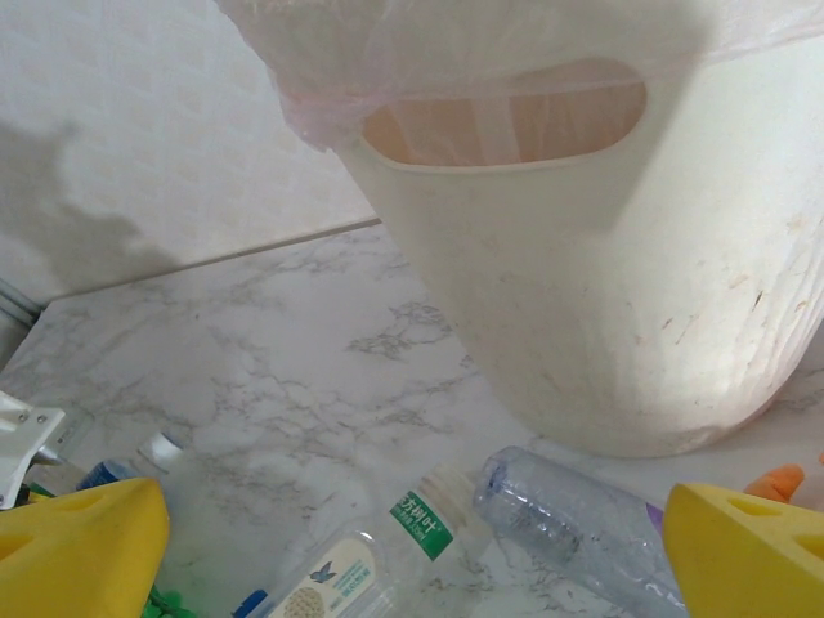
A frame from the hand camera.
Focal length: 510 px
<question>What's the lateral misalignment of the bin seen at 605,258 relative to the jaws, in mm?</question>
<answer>Right: 62 millimeters</answer>
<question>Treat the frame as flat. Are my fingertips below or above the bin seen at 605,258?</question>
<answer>Below</answer>
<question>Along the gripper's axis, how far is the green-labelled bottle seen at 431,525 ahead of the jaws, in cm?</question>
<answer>15.1 centimeters</answer>
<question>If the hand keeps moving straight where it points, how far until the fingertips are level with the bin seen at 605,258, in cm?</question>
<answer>8.9 centimeters</answer>
